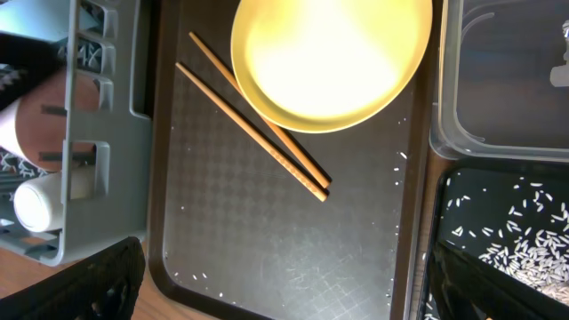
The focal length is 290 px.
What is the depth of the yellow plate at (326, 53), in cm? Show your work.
Real size ≈ 17.5 cm
Edges: (233, 66), (417, 66)
Size in pixels = 417 - 233 = 184 px
Distance from the camera = focal length · real size / size in pixels = 290 · 17.5 / 184 = 27.6 cm
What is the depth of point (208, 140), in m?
0.334
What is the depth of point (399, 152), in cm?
25.2
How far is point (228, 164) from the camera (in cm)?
32.4
